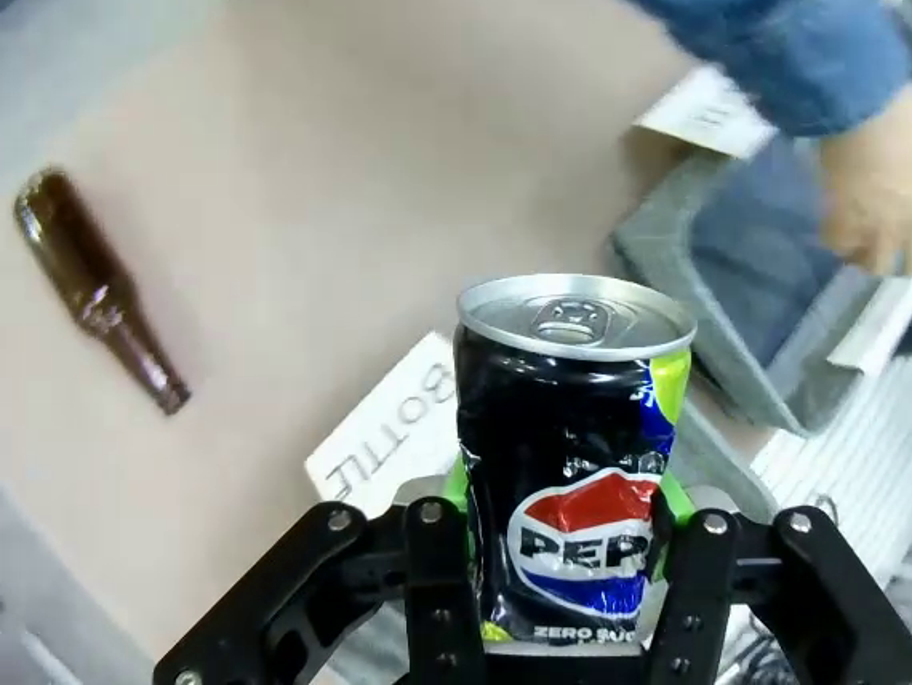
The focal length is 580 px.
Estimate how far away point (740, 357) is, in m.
0.385
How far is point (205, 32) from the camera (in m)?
0.380
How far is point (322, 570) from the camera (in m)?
0.093
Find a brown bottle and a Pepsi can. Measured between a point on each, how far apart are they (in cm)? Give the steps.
Brown bottle: at (72, 252), depth ≈ 30.5 cm
Pepsi can: at (570, 360), depth ≈ 10.8 cm
Difference across the image ≈ 30.7 cm
Depth difference = 30.5 - 10.8 = 19.7 cm
Distance = √(difference across the image² + depth difference²) = √(30.7² + 19.7²) = 36.5 cm
